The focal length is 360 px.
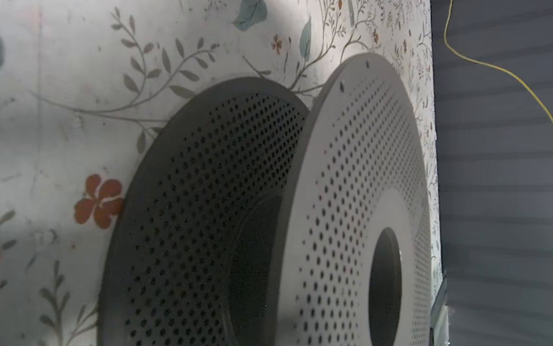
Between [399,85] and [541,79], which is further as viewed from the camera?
[541,79]

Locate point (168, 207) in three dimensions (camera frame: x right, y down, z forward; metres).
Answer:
(-0.040, 0.012, 0.139)

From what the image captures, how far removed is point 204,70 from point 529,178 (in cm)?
69.0

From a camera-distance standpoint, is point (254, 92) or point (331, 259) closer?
point (331, 259)

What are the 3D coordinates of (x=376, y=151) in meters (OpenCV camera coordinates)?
(0.042, -0.008, 0.149)

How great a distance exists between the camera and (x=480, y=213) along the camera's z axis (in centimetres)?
69.3

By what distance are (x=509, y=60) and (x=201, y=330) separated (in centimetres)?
71.1

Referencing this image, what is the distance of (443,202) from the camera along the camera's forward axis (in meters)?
0.727

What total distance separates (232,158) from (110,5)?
0.234 feet

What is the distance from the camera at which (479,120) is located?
0.676m

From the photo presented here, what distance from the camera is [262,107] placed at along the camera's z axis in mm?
187

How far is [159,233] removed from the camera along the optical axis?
134 millimetres

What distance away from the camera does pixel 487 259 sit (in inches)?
27.36

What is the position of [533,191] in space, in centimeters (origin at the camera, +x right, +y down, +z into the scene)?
(46.7, 3.1, 64.0)

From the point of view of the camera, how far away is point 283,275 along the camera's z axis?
0.087 metres

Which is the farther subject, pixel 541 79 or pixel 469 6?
pixel 469 6

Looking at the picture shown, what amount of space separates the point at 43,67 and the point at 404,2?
478mm

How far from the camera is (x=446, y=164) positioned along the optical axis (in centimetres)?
71.6

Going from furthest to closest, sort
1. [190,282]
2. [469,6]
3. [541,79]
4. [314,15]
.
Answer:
[469,6], [541,79], [314,15], [190,282]

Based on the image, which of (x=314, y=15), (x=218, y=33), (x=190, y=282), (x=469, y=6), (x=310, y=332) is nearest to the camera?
(x=310, y=332)

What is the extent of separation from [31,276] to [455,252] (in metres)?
0.767

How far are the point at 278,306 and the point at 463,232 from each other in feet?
2.415

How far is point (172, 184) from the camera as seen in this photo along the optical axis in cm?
14.0
